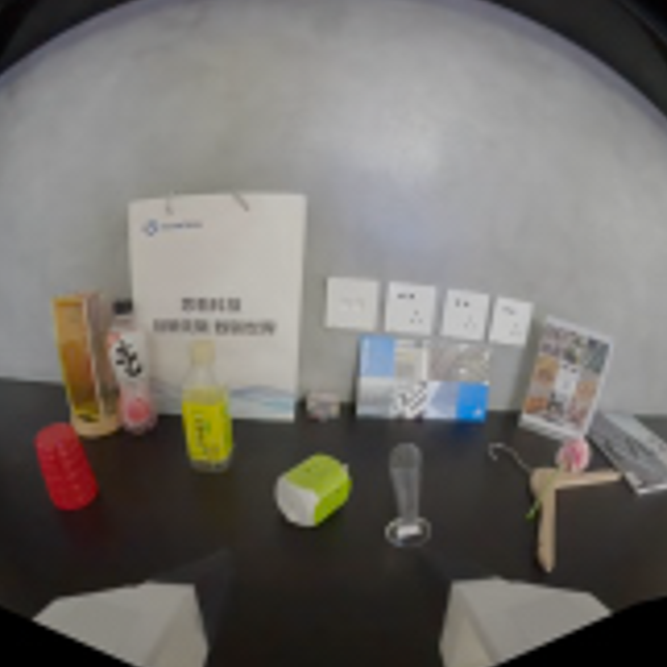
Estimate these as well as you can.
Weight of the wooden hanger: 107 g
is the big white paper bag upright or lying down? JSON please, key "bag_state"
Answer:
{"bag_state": "upright"}
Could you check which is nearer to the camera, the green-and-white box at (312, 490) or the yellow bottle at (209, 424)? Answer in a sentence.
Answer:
It's the green-and-white box.
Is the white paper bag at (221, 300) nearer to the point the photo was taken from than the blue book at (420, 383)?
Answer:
yes
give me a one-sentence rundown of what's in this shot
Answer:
A dark tabletop against a grey wall holds a red cup, two drink bottles, a white paper bag, a green-and-white pack, a clear upright item, a wooden hanger and some printed cards or booklets, with white outlets on the wall.
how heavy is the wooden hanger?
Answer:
The wooden hanger weighs 107 g.
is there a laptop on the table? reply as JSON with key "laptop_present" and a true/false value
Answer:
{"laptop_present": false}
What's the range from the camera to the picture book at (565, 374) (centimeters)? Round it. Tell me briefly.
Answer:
About 57 centimetres from the camera.
